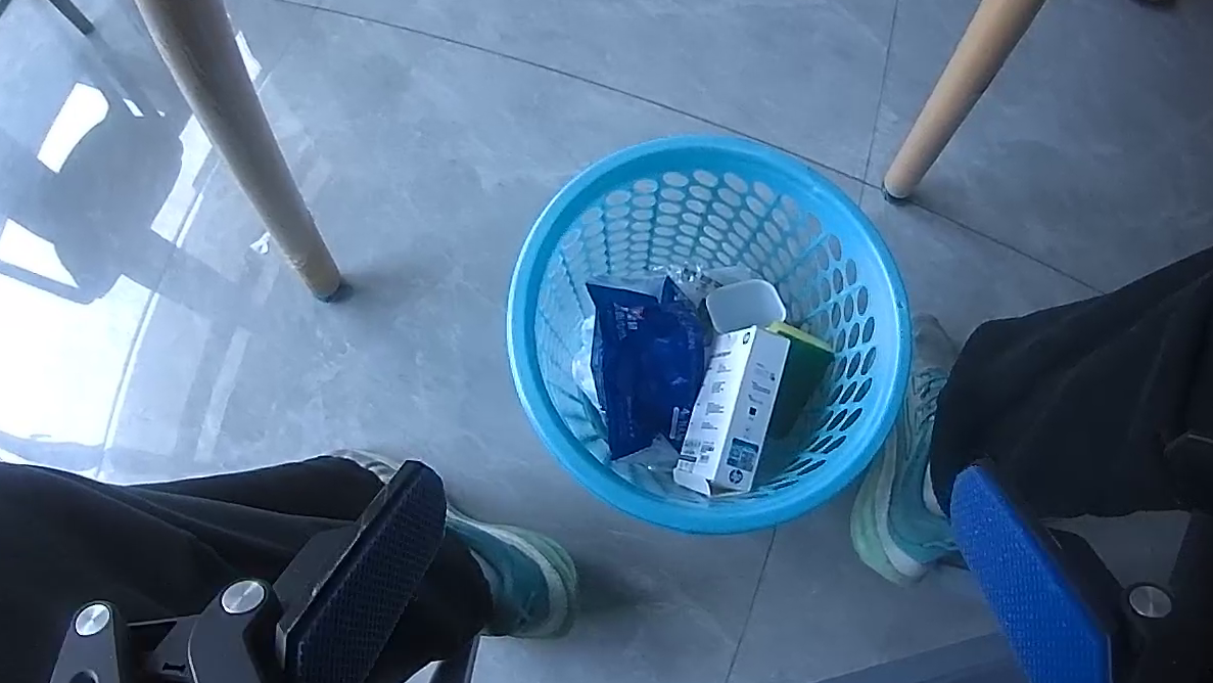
With the blue perforated trash basket located at (587, 235) as the goal, is the required motion of the green-yellow sponge to the left or to the right in the image?
Answer: Left.
Hey, the place where the white carton located at (735, 409) is: how would the blue perforated trash basket located at (587, 235) have to move to get there, in the camera's left/right, up/down and forward/back? (in millimetres)
Answer: Right: 108 mm; down: 125 mm; back: 20 mm.
Going by the picture alone, is the blue perforated trash basket located at (587, 235) up or down from the green-yellow sponge? One word.
Answer: Up.
Assuming the dark blue packet stays put, should the blue perforated trash basket located at (587, 235) be carried down or up in the picture to reach it?
Answer: Down.
Is the blue perforated trash basket located at (587, 235) too wide for fingers limited to a 210 mm opening? Return a boolean.
Answer: True
How must the dark blue packet located at (643, 363) translate in the camera frame (left/right, up/down, forward/back) to arrive where the small white cup located at (742, 309) is? (in millimetres)
Answer: Right: 82 mm; up: 42 mm; forward: 51 mm.
